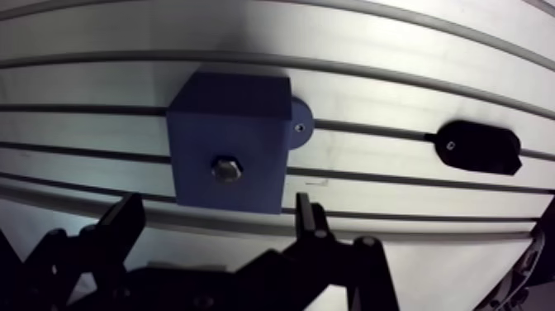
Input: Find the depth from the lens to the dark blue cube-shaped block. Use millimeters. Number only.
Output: 184
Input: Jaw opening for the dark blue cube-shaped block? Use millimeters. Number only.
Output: 72
